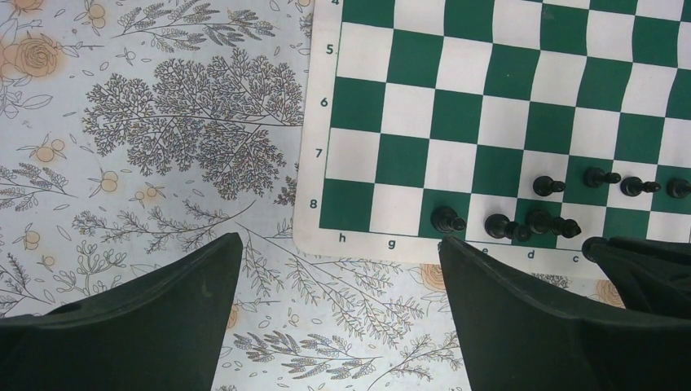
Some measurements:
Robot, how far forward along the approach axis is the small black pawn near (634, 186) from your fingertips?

9.7 centimetres

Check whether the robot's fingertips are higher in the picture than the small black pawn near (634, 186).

no

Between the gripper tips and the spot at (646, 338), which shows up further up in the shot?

the gripper tips

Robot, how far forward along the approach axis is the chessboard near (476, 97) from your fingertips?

14.5 centimetres

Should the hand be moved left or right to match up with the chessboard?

right

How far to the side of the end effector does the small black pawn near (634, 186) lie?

22.2 centimetres to the right

